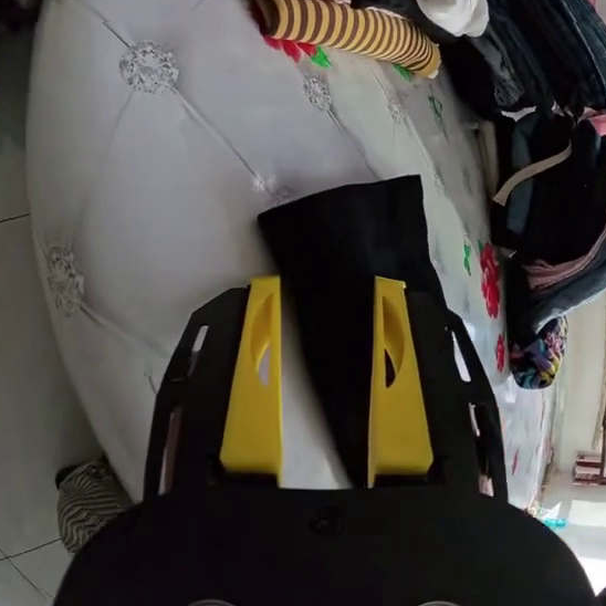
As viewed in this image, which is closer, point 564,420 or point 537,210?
point 537,210

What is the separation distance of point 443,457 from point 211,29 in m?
0.267

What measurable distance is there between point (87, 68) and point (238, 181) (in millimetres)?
117

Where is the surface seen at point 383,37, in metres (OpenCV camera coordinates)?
(0.077, -0.274, 0.240)

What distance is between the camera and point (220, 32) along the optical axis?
0.166 m

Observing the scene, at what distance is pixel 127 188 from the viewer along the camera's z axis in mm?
144

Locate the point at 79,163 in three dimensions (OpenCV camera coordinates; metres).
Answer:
(-0.114, -0.066, 0.123)

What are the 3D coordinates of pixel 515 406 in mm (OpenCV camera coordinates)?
(611, 316, 748)

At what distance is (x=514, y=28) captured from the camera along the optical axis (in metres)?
0.346

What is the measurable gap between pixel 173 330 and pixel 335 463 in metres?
0.171

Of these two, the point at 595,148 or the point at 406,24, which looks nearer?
the point at 406,24

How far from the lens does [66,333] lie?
0.126 metres

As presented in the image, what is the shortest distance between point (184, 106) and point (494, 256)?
2.152 feet

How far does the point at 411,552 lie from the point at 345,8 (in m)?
0.344

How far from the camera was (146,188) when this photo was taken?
0.151 meters

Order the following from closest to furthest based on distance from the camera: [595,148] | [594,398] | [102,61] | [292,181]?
[102,61], [292,181], [595,148], [594,398]

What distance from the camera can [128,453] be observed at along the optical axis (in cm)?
14.3

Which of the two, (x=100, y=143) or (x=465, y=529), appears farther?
(x=100, y=143)

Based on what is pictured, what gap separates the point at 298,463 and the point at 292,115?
0.267 metres

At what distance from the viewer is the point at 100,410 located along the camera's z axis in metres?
0.136

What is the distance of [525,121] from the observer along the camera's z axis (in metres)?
0.471

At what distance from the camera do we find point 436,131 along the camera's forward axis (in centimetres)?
40.9

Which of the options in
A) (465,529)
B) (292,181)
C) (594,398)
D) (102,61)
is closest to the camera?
(465,529)
